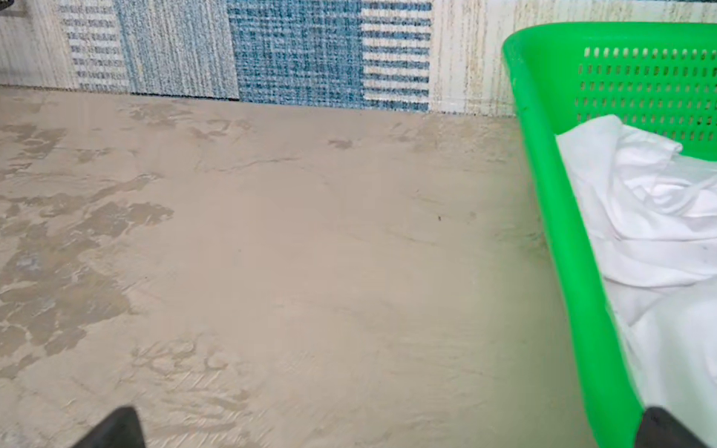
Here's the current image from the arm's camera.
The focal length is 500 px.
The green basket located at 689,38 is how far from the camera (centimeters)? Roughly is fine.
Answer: about 35 cm
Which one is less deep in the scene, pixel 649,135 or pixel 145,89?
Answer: pixel 649,135
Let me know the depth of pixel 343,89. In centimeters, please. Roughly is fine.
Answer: about 52 cm
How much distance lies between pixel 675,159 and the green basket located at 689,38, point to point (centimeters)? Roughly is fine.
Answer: about 10 cm
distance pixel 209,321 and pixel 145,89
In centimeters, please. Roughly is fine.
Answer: about 37 cm
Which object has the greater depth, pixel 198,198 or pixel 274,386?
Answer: pixel 198,198
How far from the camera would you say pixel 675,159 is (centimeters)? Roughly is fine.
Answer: about 32 cm
